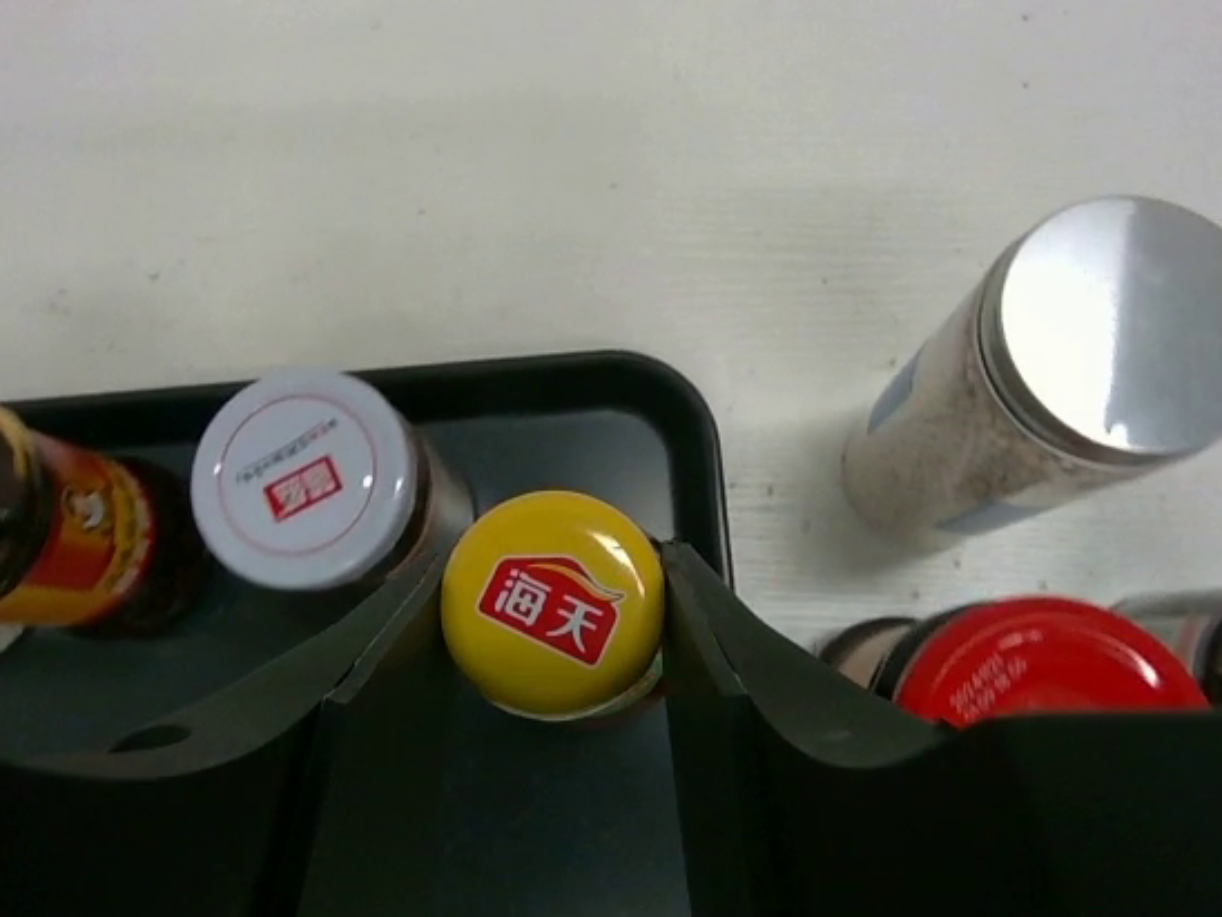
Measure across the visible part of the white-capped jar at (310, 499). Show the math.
Real size ≈ 6.1 cm
Edges: (233, 571), (402, 416)
Size in pixels = √((402 − 233)² + (571 − 416)²) = 229 px
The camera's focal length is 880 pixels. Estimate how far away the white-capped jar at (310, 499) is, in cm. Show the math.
Depth = focal length × real size / size in pixels = 880 × 6.1 / 229 = 23.4 cm
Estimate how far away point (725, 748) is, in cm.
7.4
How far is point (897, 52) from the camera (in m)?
0.365
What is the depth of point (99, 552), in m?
0.264
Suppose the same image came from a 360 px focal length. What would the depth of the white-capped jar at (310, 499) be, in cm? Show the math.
Depth = focal length × real size / size in pixels = 360 × 6.1 / 229 = 9.6 cm
